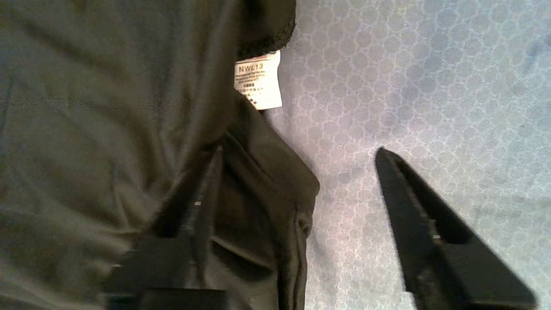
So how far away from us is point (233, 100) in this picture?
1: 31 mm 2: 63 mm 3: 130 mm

3

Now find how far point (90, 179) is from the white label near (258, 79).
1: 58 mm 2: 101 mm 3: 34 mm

2

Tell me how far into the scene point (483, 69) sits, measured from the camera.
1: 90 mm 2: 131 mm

2

